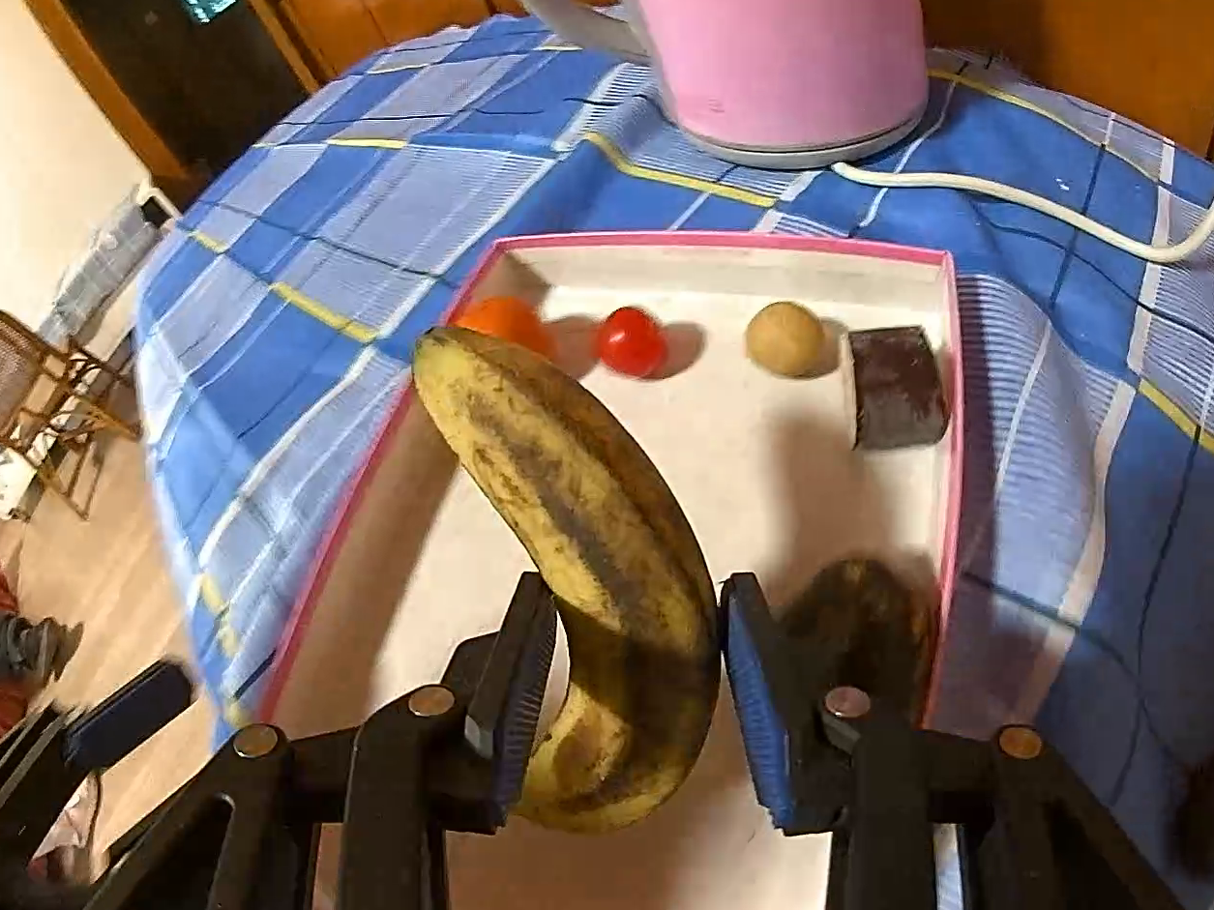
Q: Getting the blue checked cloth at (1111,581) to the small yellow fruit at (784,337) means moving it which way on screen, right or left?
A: left
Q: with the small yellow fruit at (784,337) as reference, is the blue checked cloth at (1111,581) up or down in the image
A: down
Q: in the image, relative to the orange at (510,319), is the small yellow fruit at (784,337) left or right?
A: right
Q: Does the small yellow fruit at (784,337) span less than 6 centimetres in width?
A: Yes
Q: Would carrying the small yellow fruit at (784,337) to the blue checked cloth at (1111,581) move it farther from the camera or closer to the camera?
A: closer
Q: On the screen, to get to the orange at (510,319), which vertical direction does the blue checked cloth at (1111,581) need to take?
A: up
